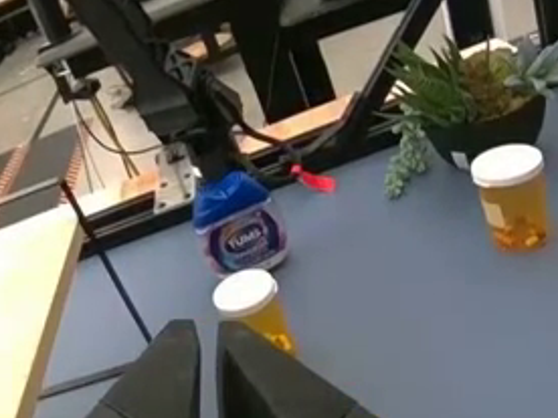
- Depth reading at pixel [506, 380] in meters? A rough figure will do. Tell me briefly.
- Roughly 0.42 m from the viewpoint.
- Calculate the distance from pixel [33, 174] to pixel [526, 408]. Measure in meters. A rough figure will do. Answer in a sentence.
- I get 3.14 m.
- Roughly how far is pixel [328, 340] from pixel [249, 400] in the actual scene in meters? A rough figure will do. Tell me briefly.
- Just about 0.42 m.
- does pixel [526, 408] sit closer to the lens than pixel [33, 174] does
Yes or no?
- Yes
- From the camera's viewpoint, is pixel [463, 368] closer in than pixel [45, 406]? Yes or no?
- Yes
